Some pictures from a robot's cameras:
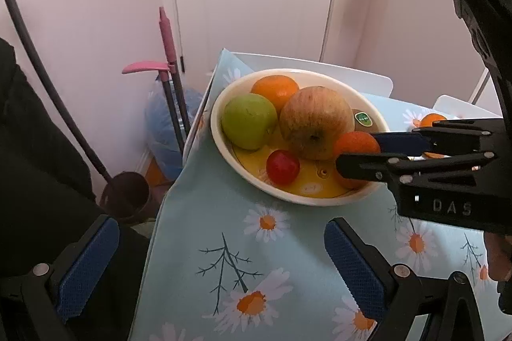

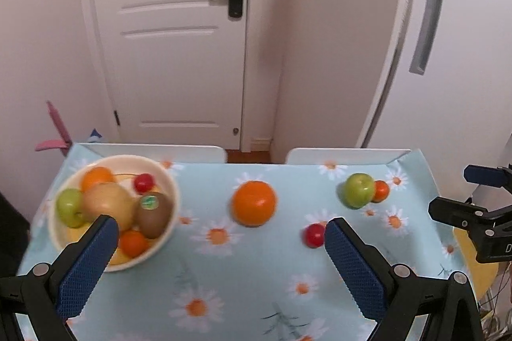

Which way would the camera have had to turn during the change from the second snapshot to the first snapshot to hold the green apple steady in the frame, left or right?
left
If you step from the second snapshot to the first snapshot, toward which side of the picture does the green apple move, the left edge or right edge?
left edge
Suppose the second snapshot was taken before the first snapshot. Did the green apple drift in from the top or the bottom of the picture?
the bottom
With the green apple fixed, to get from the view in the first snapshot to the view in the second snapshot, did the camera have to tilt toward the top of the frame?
yes
